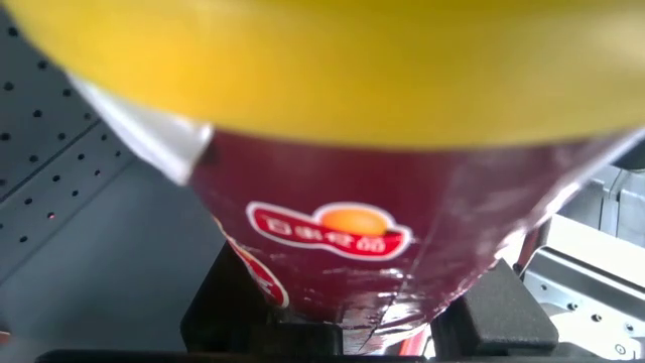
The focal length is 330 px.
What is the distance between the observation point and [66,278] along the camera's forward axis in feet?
0.829

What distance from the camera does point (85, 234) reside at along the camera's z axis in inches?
10.70

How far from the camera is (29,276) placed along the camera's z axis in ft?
0.827

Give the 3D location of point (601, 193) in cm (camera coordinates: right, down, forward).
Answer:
(42.4, 0.8, 49.0)

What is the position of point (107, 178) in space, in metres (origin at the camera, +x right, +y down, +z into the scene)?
(-0.194, -0.008, 0.298)

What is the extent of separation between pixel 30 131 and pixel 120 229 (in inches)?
3.74

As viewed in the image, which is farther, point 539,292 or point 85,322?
point 539,292

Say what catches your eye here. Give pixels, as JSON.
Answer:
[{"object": "can", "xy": [403, 212]}]

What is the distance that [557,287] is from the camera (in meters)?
0.438

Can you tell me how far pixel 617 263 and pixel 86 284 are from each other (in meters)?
0.588

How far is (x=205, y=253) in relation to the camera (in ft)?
0.875

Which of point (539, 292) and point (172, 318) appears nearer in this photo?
point (172, 318)

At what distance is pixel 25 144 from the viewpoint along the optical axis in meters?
0.239

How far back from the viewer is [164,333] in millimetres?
237

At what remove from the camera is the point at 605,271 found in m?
0.417

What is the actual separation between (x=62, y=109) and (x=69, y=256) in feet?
0.381

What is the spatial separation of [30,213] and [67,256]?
0.044m
